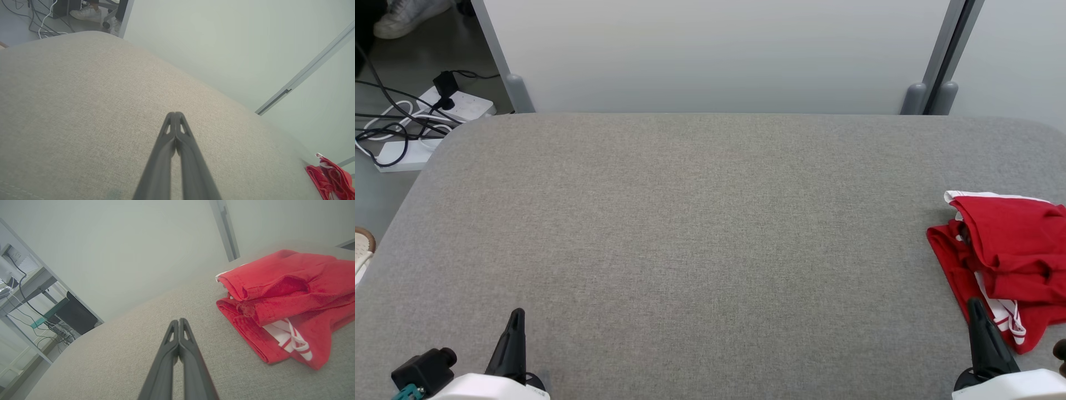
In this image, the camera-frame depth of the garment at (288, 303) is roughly 6.6 in.
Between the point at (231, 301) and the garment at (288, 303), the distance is 3.7 in.
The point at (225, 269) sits 17.0 in from the camera.
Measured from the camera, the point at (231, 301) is 10.0 in away.
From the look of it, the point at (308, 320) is 6.8 in from the camera.
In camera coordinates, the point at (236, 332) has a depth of 9.2 in.
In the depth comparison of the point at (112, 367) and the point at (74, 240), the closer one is the point at (112, 367).
